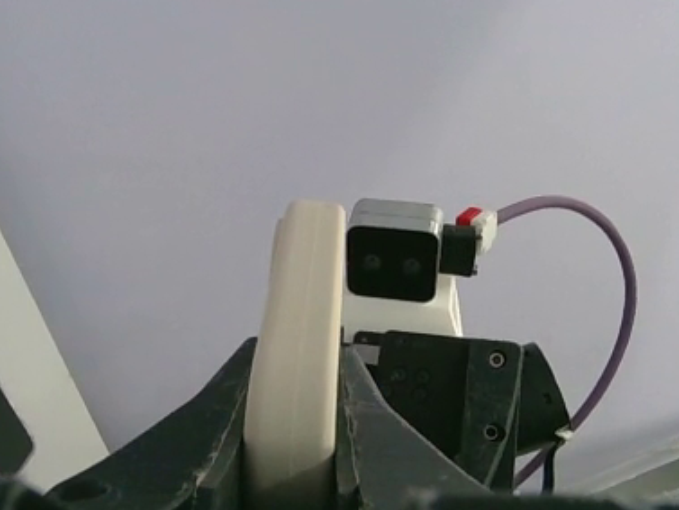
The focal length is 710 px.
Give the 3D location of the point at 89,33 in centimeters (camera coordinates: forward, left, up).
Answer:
(78.7, 27.9, 24.6)

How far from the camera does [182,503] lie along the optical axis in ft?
0.216

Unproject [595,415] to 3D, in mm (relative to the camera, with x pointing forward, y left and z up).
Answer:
(929, -336, -211)

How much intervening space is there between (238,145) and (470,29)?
299 mm

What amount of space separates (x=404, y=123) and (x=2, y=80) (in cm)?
45.8

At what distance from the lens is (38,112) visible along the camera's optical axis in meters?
0.796

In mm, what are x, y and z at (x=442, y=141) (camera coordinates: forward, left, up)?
(845, -121, 134)

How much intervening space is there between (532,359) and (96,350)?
61.9 cm

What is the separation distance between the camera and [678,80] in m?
0.858

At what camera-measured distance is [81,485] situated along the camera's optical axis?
0.241ft

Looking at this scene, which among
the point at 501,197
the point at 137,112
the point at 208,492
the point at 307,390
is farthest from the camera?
the point at 501,197

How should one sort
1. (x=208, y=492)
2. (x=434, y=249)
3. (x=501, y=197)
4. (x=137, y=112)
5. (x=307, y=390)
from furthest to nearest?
(x=501, y=197), (x=137, y=112), (x=434, y=249), (x=307, y=390), (x=208, y=492)

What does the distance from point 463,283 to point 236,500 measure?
2.646ft

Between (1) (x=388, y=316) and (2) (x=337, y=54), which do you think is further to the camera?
(2) (x=337, y=54)

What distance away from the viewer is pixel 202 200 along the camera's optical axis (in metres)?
0.828

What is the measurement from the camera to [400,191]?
0.851 meters

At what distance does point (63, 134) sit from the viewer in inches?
31.58

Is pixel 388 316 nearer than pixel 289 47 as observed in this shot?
Yes

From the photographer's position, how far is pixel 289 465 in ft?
0.303

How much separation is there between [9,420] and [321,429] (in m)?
0.627

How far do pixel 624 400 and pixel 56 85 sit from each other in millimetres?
802

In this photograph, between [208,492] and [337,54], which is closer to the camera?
[208,492]

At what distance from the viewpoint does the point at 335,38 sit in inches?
31.98
